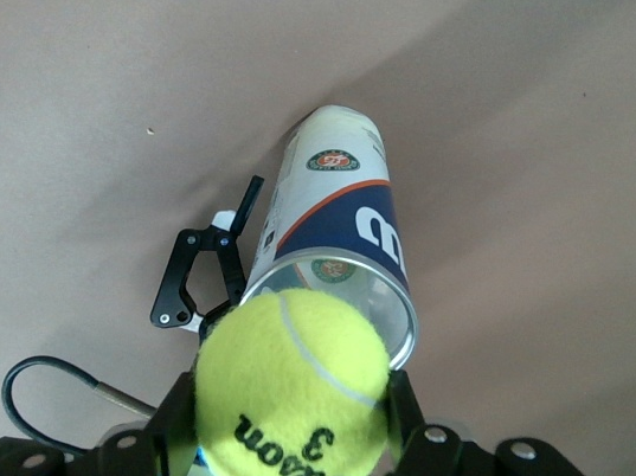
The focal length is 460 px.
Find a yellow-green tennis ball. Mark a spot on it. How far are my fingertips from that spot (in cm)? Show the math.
Where the fingertips would meet: pixel (293, 389), depth ≈ 16.4 cm
Yellow-green tennis ball: pixel (293, 367), depth ≈ 12.2 cm
Forward = object depth - fingertip depth = 12.2 - 16.4 = -4.2 cm
Right of the fingertips ≈ 0.3 cm
Down from the fingertips ≈ -2.1 cm
Distance = √(forward² + right² + down²) = √((-4.2)² + 0.3² + (-2.1)²) = 4.7 cm
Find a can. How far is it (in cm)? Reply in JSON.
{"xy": [329, 238], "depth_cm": 17.8}
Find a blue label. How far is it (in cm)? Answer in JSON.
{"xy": [353, 220], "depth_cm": 19.0}
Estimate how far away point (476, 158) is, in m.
0.370
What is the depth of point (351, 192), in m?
0.209
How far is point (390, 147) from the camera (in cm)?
36.4
